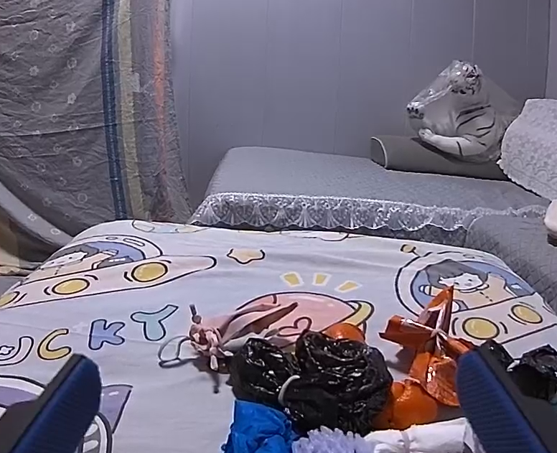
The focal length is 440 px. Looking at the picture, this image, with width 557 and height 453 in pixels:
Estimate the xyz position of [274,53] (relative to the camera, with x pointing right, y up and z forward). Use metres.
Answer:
(-0.021, 0.914, 2.212)

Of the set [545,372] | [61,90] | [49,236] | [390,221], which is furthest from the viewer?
[49,236]

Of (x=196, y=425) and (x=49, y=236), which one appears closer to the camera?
(x=196, y=425)

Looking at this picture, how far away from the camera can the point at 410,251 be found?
0.68 meters

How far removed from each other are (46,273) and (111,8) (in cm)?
148.6

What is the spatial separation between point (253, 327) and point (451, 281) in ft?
1.03

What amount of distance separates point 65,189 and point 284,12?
1.41 m

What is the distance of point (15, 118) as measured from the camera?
1.69 meters

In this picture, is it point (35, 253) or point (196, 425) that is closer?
point (196, 425)

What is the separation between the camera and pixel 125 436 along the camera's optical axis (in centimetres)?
29.4

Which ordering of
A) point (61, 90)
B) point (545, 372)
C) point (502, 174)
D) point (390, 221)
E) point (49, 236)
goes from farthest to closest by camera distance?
1. point (502, 174)
2. point (49, 236)
3. point (61, 90)
4. point (390, 221)
5. point (545, 372)

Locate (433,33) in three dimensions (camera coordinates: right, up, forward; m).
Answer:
(0.874, 1.089, 2.211)

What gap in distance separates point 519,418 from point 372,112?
2.41 meters

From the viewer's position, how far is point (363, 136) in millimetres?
2379

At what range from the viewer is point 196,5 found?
6.877 ft

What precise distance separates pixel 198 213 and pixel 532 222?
1154mm

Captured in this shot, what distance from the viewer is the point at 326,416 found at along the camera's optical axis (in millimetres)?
295

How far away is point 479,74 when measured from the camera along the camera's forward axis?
2.01 m

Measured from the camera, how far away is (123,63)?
5.517 feet

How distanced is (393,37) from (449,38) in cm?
34.5

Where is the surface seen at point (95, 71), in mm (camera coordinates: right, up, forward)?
(-772, 659, 1676)

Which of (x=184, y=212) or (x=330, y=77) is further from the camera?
(x=330, y=77)

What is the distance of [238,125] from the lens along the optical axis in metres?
2.33
